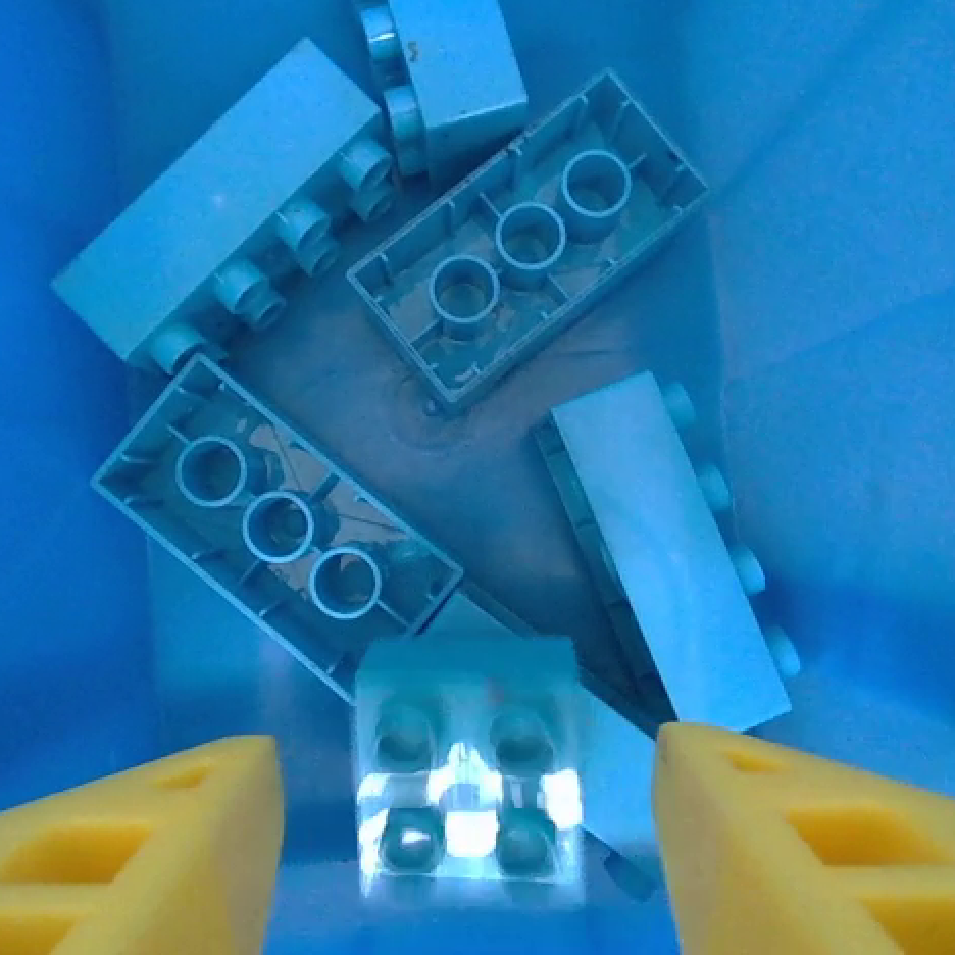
1. How far away along the pointing direction is the longer blue lego @ (447, 76) from the gripper fingertips? Answer in cm. Just the number.
9
2. Tell me whether the jaws would still fall short of the light blue lego @ (198, 260) once pushed 9cm along their axis. Return a boolean.
False
3. Is the light blue lego @ (198, 260) within 4cm of the gripper's line of approach? Return a boolean.
False
4. What two moves in the plane at right angles to the fingers would put the TCP in line with the longer blue lego @ (447, 76)? Answer in cm.
left: 0 / up: 7
